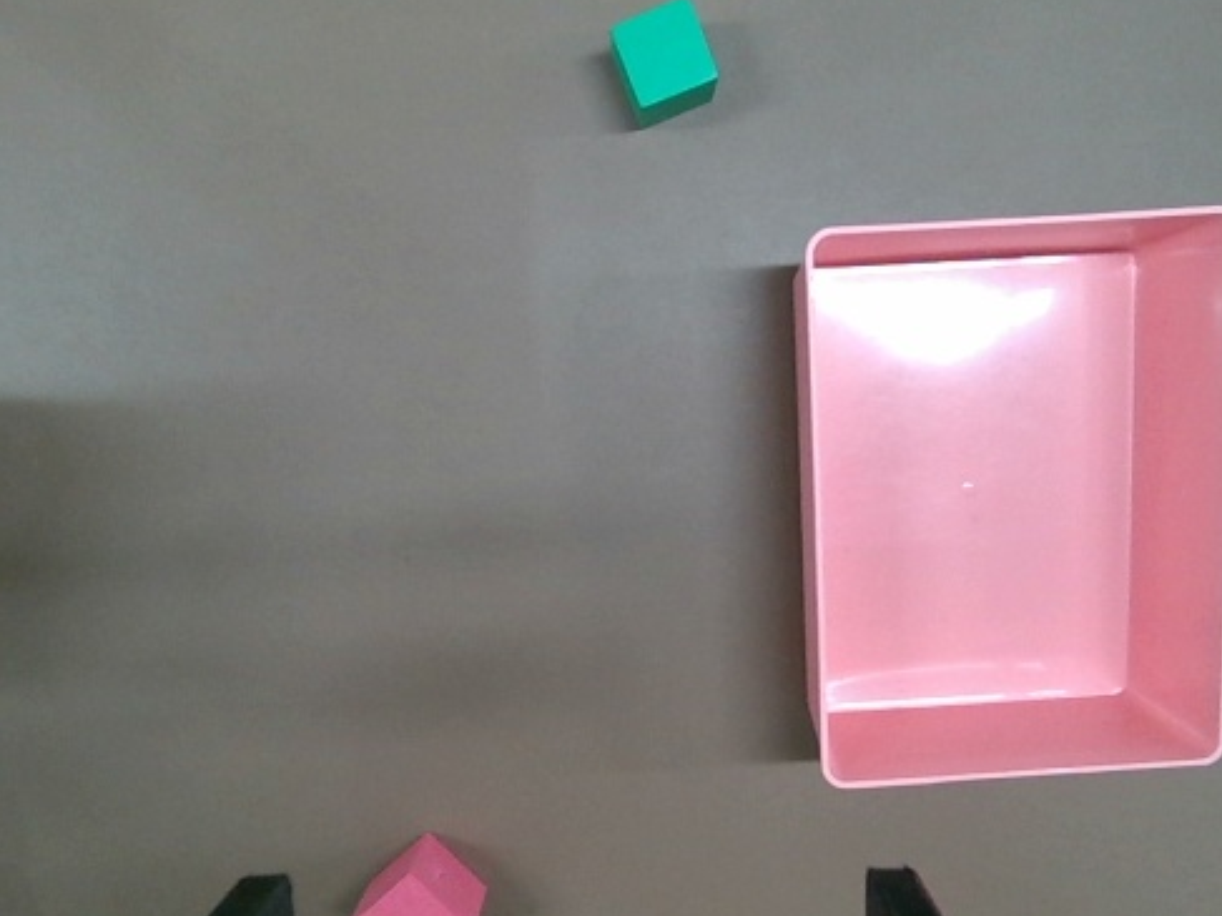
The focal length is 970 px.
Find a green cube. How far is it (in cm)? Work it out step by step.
Pixel: (666, 56)
Endpoints: (623, 76), (708, 46)
Span in the image = √((708 − 623)² + (76 − 46)²) = 90 px
Actual span ≈ 5.2 cm
Depth = focal length × actual span / span in the image = 970 × 5.2 / 90 = 56.0 cm
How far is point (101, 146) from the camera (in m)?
0.601
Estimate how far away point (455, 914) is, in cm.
62.8
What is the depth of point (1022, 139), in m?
0.606
